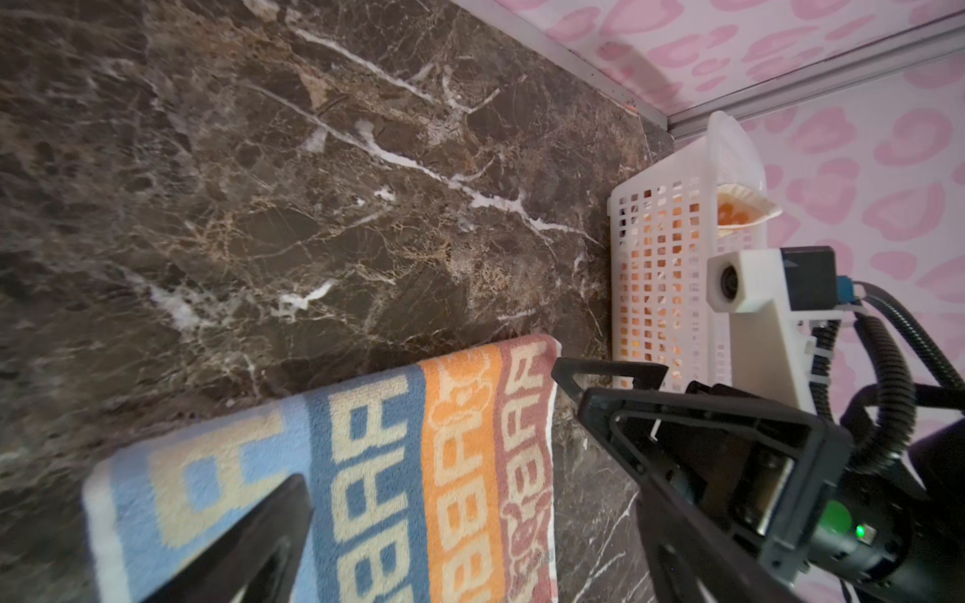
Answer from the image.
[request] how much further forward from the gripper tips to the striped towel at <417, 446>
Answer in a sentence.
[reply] In the gripper's forward direction, the gap from the tips to the striped towel at <417, 446> measures 8.2 centimeters.
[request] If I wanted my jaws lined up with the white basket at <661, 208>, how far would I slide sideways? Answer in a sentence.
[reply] Measured left/right from the fingertips, the white basket at <661, 208> sits 18.2 centimeters right.
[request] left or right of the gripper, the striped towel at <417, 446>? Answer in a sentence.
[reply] Horizontally, the striped towel at <417, 446> is offset from the gripper to the left.
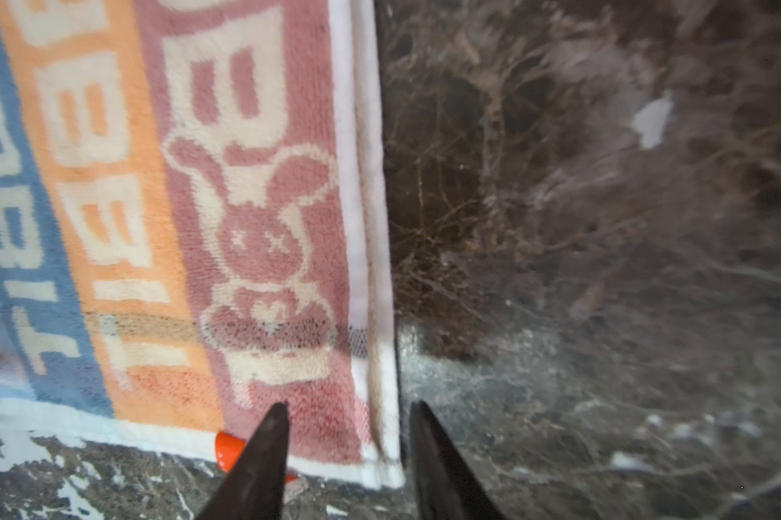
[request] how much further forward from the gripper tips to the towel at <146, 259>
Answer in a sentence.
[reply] In the gripper's forward direction, the gap from the tips to the towel at <146, 259> measures 4.4 centimeters.
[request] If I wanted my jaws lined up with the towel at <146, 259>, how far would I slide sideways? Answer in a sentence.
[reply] Measured left/right from the fingertips, the towel at <146, 259> sits 7.6 centimeters left.
